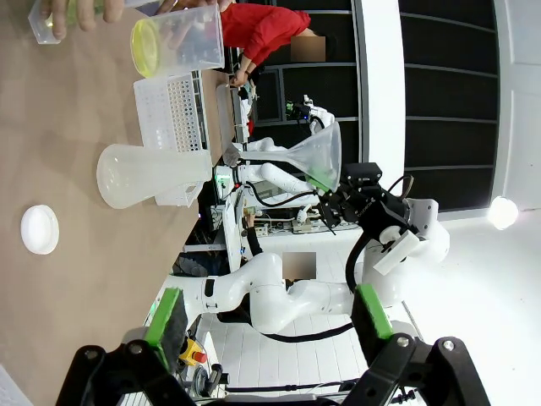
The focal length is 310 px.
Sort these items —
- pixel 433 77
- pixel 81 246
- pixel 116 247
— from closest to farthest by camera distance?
1. pixel 81 246
2. pixel 116 247
3. pixel 433 77

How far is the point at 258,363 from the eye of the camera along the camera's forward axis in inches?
109.44

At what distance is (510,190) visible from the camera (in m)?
4.264

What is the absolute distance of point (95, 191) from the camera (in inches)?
15.60

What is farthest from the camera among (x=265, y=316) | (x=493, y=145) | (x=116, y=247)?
(x=493, y=145)

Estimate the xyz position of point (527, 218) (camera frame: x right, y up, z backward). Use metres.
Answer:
(4.721, -0.186, -4.153)

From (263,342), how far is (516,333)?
298.9 centimetres

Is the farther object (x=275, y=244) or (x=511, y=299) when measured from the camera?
(x=275, y=244)

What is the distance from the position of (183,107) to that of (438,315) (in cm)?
355.3

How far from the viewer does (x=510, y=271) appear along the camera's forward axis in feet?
11.334

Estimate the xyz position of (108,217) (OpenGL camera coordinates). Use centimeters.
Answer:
(-24.9, -1.4, -43.0)

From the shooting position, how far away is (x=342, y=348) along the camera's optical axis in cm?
285.4

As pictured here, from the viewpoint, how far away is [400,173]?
4553 millimetres

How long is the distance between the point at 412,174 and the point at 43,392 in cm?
517.1

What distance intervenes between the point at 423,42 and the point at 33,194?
4.934 m

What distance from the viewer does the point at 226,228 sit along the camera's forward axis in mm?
2044

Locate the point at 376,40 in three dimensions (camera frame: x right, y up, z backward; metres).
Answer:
(1.500, 2.353, -3.658)

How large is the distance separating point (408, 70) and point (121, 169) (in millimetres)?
4604

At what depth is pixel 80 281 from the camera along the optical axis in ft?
1.112

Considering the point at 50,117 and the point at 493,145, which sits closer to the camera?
the point at 50,117

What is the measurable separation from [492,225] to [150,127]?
19.731 feet

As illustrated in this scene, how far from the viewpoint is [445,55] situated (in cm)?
377.0

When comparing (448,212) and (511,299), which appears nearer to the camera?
(511,299)
